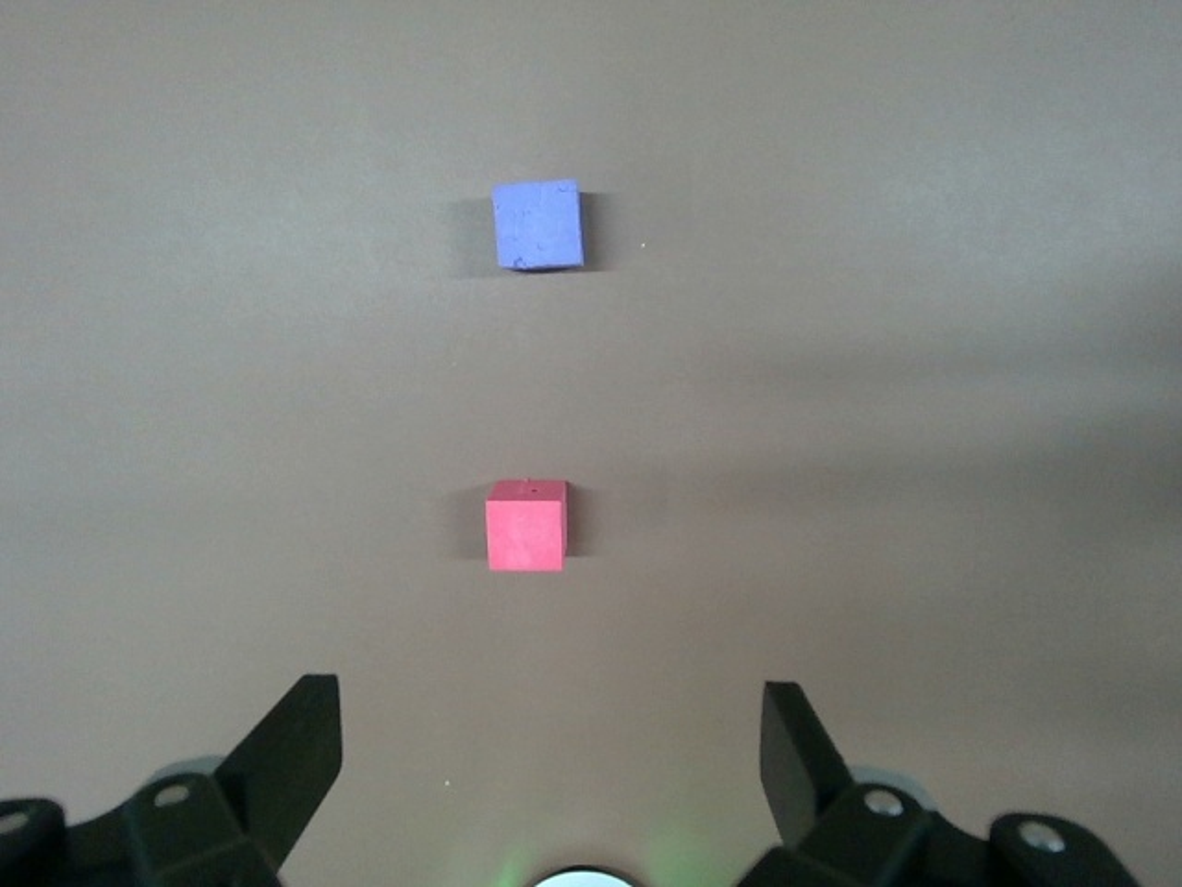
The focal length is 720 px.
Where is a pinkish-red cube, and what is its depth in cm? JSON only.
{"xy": [527, 527], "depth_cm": 57.3}
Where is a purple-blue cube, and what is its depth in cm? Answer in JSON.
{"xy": [538, 226], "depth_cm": 51.8}
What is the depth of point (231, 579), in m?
0.65
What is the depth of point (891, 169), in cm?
56.0
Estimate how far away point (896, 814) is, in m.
0.10
